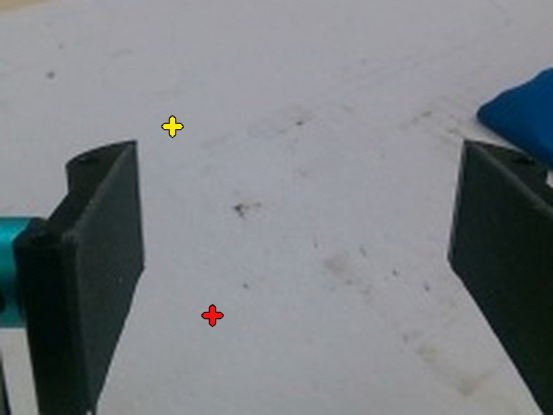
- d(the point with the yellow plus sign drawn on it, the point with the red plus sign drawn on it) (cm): 12.4
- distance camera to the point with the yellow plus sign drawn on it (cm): 31.4
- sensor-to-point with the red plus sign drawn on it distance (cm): 23.0
